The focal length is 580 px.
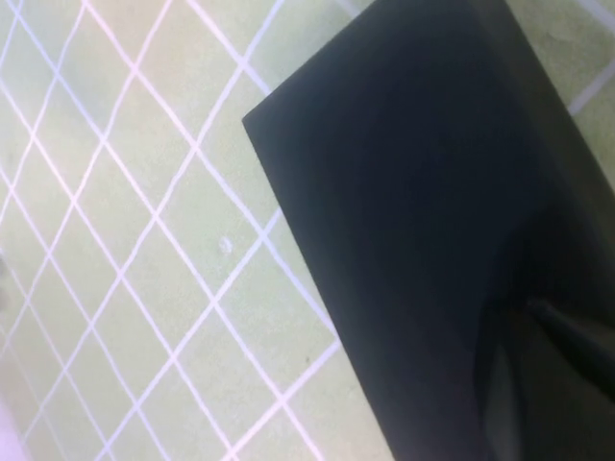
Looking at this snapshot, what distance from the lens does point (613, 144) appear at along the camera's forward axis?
0.467ft

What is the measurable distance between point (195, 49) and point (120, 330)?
14.3 cm

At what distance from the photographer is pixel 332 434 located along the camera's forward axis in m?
0.219

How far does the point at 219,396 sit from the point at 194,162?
102 mm

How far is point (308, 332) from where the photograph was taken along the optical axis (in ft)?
0.729

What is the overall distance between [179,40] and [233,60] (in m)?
0.033

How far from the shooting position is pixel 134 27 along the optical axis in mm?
260

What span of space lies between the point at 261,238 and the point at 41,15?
177mm

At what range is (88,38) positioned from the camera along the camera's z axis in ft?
0.917

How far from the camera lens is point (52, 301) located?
333 millimetres

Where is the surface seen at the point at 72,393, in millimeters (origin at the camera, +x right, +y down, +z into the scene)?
(-132, 85, 332)

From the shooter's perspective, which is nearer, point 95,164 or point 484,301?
point 484,301

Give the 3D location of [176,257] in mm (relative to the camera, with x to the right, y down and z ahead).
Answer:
(-59, 7, 264)

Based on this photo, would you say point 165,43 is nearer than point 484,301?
No

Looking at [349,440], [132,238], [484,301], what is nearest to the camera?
[484,301]

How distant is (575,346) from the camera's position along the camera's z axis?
96mm

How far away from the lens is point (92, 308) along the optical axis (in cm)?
30.7
